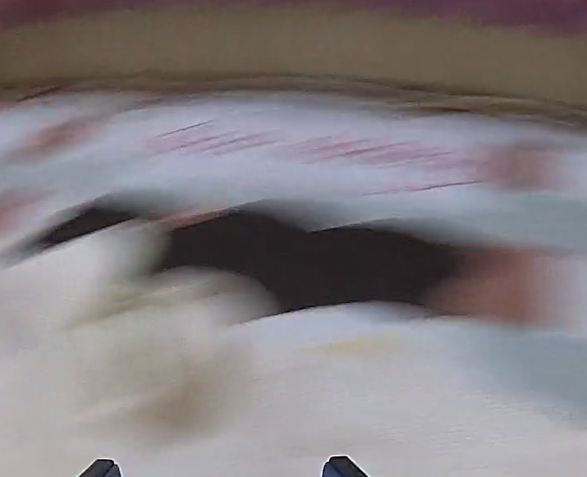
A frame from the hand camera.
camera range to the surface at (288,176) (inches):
19
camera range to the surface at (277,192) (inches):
18
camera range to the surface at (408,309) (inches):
14
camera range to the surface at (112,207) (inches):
19
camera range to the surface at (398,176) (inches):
18
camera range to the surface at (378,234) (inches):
17
